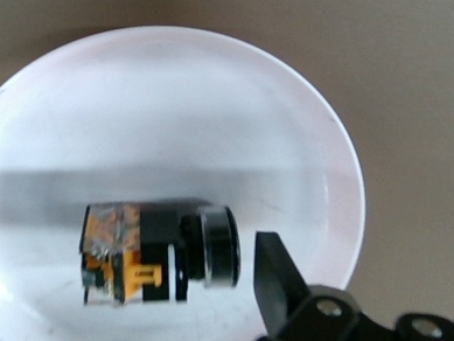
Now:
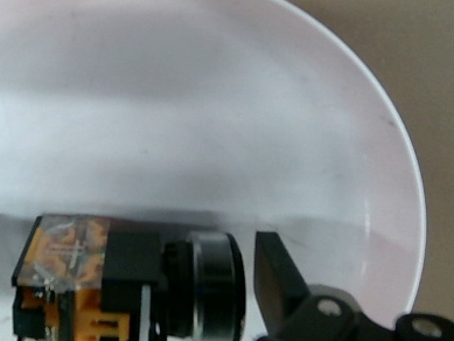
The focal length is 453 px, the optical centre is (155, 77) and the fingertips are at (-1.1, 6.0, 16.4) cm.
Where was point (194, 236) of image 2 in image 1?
[201, 210]
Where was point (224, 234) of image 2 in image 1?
[222, 207]
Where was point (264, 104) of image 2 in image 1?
[243, 110]
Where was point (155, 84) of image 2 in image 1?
[164, 104]
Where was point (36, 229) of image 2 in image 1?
[88, 215]
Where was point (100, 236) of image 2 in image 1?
[134, 215]
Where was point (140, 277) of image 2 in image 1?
[166, 240]
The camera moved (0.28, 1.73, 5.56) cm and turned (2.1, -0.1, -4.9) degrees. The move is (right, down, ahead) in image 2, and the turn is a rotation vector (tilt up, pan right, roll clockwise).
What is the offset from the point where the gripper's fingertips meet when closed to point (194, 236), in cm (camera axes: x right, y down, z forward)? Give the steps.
In image 1: (201, 210)
Lens distortion: small
Corrected for the turn = (201, 210) rotated by (-2.1, 0.1, 4.9) degrees = (190, 232)
Disparity in x = 190 - 194 = -4 px, too small to triangulate
Estimated depth: about 14.5 cm
Right of the camera = (x - centre x) * depth / focal length = (194 - 155) * 14.5 / 453 = 1.2 cm
Down from the camera = (y - centre y) * depth / focal length = (236 - 77) * 14.5 / 453 = 5.1 cm
Offset = (right, down, depth) - fingertips = (1.2, 5.1, 14.5) - (-1.1, 6.0, 16.4) = (2.3, -0.9, -1.9) cm
Is that point where the fingertips would close? maybe
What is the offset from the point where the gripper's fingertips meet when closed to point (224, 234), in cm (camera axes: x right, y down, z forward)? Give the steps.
In image 1: (222, 207)
Lens distortion: small
Corrected for the turn = (222, 207) rotated by (-2.1, 0.1, 4.9) degrees = (211, 231)
Disparity in x = 211 - 224 = -13 px
Pixels from centre = 211 - 155 = 56 px
Depth = (focal length * move right - pixels from centre * move ahead) / disparity = (453 * 0.28 - 56 * 5.56) / (-13) = (126.84 - 311.36) / (-13) = -184.52 / (-13) = 14.2 cm
Right of the camera = (x - centre x) * depth / focal length = (224 - 155) * 14.2 / 453 = 2.2 cm
Down from the camera = (y - centre y) * depth / focal length = (234 - 77) * 14.2 / 453 = 4.9 cm
Offset = (right, down, depth) - fingertips = (2.2, 4.9, 14.2) - (-1.1, 6.0, 16.4) = (3.3, -1.1, -2.2) cm
Is that point where the fingertips would close? maybe
